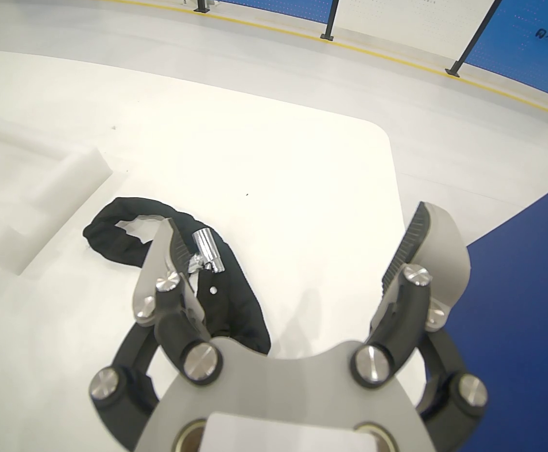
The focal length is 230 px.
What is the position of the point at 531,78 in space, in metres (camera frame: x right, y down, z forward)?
(2.901, -1.637, 2.139)

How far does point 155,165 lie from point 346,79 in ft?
7.466

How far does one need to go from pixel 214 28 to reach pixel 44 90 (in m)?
2.742

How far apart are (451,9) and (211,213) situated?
3.363m

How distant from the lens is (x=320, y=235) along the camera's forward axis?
302mm

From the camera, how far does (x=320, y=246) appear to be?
0.960 feet

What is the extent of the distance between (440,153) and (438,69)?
5.730 feet

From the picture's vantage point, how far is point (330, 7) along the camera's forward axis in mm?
2302

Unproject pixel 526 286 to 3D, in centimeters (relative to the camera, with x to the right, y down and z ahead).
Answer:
(36.8, 9.0, 30.9)

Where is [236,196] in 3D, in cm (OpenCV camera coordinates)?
(-4.8, -4.1, 31.9)

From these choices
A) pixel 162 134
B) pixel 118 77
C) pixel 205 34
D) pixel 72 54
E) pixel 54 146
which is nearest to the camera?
pixel 54 146

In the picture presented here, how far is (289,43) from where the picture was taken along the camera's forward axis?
2328mm

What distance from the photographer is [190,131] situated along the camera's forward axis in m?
0.378

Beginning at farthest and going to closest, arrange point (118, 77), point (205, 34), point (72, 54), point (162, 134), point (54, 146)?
point (205, 34) > point (72, 54) > point (118, 77) > point (162, 134) > point (54, 146)

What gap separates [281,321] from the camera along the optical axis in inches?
9.56

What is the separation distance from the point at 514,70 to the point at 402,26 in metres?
1.352

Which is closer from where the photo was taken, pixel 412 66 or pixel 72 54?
pixel 72 54

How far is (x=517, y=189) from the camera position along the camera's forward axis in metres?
1.439

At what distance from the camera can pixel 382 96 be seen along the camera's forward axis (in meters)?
1.909

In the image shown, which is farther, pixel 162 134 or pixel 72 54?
pixel 72 54

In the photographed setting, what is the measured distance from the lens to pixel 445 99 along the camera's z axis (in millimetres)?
2026

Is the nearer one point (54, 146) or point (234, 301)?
point (234, 301)

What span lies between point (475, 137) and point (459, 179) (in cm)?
67.0
